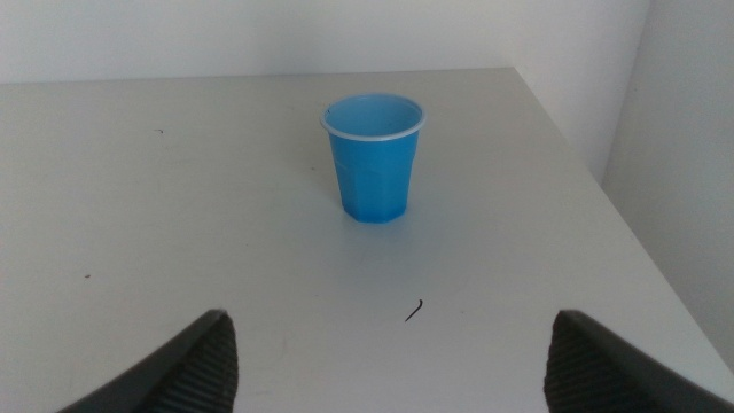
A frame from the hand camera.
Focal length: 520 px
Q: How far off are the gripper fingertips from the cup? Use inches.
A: 9.0 in
